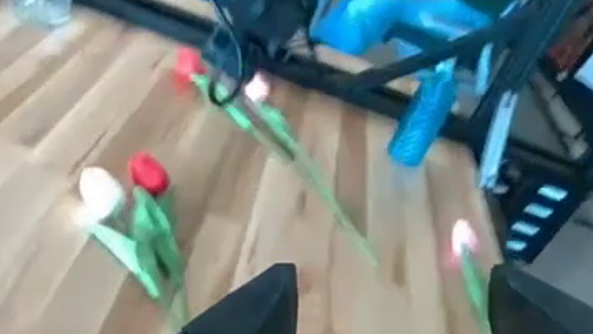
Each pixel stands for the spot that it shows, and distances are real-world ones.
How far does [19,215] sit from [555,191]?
0.80 meters

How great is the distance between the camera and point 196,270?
501mm

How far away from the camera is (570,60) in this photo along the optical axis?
349.2 cm

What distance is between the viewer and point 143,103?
681 mm

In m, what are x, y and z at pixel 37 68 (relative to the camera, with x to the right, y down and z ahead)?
(-0.299, -0.113, 0.666)

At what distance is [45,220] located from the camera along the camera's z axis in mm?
495

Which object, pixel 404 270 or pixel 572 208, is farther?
pixel 572 208

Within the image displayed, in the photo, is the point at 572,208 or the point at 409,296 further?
the point at 572,208

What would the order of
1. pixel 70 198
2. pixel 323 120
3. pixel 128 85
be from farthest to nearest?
pixel 323 120
pixel 128 85
pixel 70 198

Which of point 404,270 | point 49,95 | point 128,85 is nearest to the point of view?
point 404,270

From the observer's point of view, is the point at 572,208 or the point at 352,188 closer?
the point at 352,188

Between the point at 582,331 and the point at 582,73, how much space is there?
11.224ft

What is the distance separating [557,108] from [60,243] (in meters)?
3.96

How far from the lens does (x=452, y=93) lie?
28.12 inches

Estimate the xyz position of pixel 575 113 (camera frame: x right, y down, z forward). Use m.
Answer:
(1.836, -0.352, 3.385)

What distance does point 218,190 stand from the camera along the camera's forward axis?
59.7 centimetres

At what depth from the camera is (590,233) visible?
2550mm

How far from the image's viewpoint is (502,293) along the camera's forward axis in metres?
0.09

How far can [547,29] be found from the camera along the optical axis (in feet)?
2.47

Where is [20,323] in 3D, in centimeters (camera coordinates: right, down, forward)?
(-20.2, 11.6, 41.0)

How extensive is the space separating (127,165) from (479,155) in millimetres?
552

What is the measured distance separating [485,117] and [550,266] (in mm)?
1658

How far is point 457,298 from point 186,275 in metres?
0.29
